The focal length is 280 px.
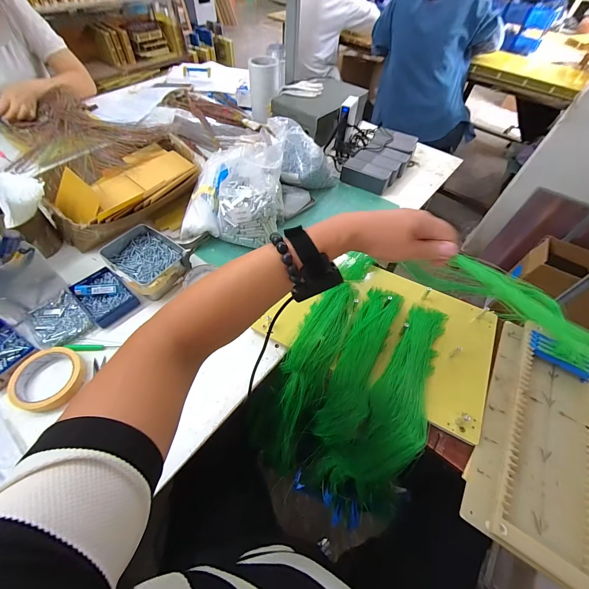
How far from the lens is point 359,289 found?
54.7 centimetres

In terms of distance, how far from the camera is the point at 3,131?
827 millimetres

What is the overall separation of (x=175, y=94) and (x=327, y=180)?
689 millimetres

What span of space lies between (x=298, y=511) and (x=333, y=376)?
28.20 inches

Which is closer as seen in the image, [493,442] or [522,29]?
[493,442]

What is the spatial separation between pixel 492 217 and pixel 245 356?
1343 millimetres

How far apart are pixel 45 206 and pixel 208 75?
2.981 ft

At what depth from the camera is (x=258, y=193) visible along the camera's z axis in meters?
0.587

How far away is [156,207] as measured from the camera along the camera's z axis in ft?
2.093

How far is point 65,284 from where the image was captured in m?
0.564

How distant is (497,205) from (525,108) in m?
1.190

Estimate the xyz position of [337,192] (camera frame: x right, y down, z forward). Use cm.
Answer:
(11.8, -28.2, 76.6)

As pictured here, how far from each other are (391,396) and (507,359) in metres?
0.236

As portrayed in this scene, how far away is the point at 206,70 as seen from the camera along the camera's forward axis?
112.9 cm

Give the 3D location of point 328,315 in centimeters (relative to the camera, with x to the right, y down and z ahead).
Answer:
(5.7, 3.6, 47.6)

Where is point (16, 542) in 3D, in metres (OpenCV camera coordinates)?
(-0.158, 0.141, 0.161)

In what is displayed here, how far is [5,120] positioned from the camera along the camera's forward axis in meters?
0.827

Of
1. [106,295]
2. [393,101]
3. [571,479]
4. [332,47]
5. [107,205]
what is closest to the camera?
[571,479]

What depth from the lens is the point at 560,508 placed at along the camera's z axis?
373mm

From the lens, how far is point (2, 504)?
17.1 centimetres

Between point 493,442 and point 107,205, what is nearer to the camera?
point 493,442

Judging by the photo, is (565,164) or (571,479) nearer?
(571,479)

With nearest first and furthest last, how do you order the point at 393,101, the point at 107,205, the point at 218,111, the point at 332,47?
the point at 107,205, the point at 218,111, the point at 393,101, the point at 332,47
